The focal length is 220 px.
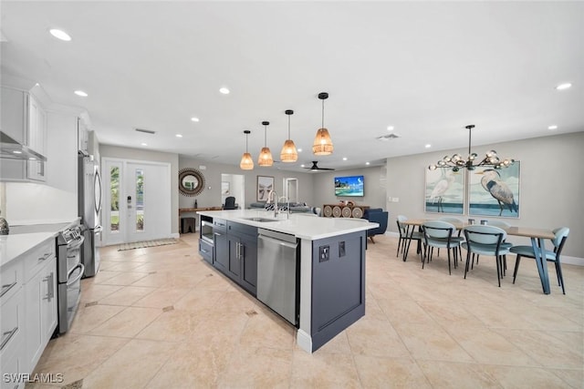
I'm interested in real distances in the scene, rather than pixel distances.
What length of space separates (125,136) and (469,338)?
19.9 ft

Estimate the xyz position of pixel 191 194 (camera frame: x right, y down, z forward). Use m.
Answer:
(-3.41, 0.00, 7.37)

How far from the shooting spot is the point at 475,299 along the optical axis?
2652 mm

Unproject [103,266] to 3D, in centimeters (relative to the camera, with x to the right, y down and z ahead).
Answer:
(-323, 123, 373)

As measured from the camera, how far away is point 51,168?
289 cm

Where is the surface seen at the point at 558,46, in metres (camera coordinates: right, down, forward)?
(2.10, -1.17, 1.71)

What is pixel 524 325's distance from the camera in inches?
83.3

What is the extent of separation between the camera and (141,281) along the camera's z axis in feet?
10.3

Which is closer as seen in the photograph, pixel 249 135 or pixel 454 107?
pixel 454 107

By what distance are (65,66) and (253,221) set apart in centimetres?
230

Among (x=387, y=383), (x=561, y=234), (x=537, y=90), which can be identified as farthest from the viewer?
(x=561, y=234)

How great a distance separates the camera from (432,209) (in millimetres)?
5832

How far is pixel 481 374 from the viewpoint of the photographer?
1540 mm

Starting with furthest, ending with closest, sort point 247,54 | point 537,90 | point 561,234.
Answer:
point 561,234 → point 537,90 → point 247,54

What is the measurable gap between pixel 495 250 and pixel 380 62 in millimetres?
3125

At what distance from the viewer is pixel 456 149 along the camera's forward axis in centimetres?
544

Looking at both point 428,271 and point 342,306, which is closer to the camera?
point 342,306

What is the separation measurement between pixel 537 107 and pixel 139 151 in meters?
7.72

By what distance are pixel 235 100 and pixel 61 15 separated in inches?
60.6

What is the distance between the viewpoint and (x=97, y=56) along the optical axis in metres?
1.87

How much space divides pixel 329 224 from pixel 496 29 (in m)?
2.01

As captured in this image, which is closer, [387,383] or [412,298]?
[387,383]

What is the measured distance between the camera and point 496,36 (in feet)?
5.29
